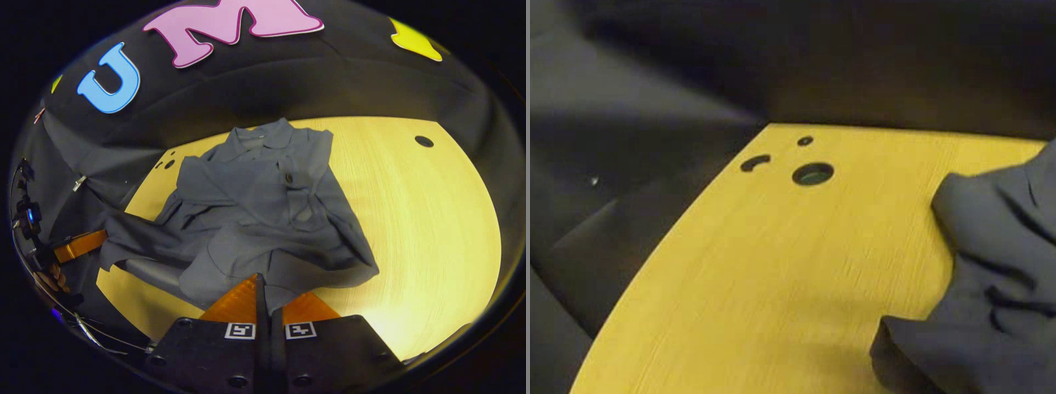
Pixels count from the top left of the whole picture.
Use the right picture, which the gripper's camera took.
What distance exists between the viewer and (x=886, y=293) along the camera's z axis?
0.352 m

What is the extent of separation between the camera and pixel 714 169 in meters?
0.739

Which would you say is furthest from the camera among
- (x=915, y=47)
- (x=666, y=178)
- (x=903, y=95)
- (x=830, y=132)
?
(x=666, y=178)

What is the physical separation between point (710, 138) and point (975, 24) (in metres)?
0.455

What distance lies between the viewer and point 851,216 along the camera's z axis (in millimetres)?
460

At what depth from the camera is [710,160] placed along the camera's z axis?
731 millimetres

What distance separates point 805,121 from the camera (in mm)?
667

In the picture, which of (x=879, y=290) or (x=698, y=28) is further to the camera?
(x=698, y=28)

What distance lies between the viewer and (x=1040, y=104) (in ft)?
1.533

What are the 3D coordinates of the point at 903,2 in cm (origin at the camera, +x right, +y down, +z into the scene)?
(9.6, -24.8, 42.9)

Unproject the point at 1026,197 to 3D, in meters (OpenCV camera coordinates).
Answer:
(0.257, -0.002, 0.422)

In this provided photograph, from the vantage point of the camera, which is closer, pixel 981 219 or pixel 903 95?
pixel 981 219

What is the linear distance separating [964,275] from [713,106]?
518 millimetres

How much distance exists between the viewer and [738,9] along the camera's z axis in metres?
0.514

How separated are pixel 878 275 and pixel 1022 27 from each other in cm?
33.9

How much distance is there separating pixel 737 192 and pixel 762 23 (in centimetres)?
24.3

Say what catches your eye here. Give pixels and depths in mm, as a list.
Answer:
- wooden table [730,346]: 347 mm

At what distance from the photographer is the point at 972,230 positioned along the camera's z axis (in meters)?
0.330
